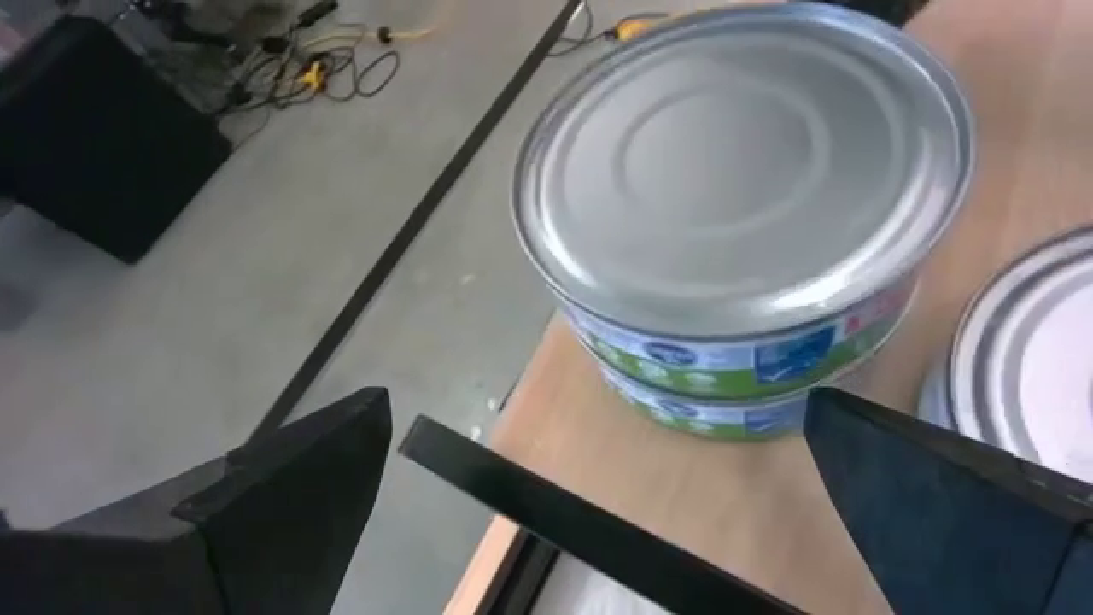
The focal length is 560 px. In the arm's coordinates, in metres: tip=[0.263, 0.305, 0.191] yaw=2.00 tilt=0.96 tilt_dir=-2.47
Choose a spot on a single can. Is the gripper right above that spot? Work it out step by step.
Single can: at (1028, 349)
Where the gripper would land: (651, 476)
Offset right in the picture ≈ 0.081 m
Offset up in the picture ≈ 0.009 m
Picture right, in the arm's axes = (cos(yaw), sin(yaw)) = (cos(2.00), sin(2.00)) = (-0.416, 0.909)
Picture up, in the arm's axes = (-sin(yaw), cos(yaw)) = (-0.909, -0.416)
Move = offset right * picture right + offset up * picture up = 0.081 * (-0.416, 0.909) + 0.009 * (-0.909, -0.416) = (-0.042, 0.070) m
Goal = tip + move = (0.263, 0.305) + (-0.042, 0.070) = (0.221, 0.375) m
Length of the move = sqrt((-0.042)^2 + 0.070^2) = 0.082 m
Lined up (within 0.02 m)? 0.082 >= 0.02, so no
